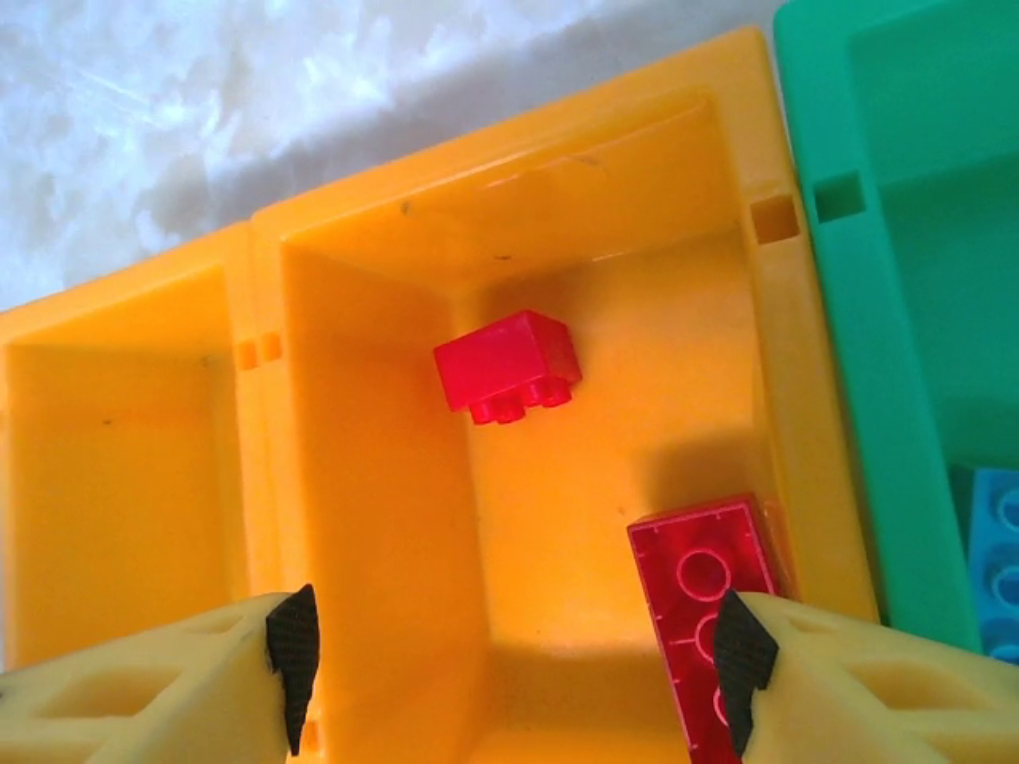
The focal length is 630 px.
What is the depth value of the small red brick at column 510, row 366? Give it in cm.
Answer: Approximately 17.2 centimetres.
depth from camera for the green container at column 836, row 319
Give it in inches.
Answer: About 3.9 inches from the camera.
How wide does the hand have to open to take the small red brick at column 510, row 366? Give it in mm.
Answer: The small red brick at column 510, row 366: about 27 millimetres.
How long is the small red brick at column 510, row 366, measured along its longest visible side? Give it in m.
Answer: It comes to about 0.042 metres.
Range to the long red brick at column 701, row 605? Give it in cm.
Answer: About 15.9 centimetres.
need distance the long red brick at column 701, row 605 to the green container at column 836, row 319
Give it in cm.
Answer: Around 8.9 centimetres, point to point.
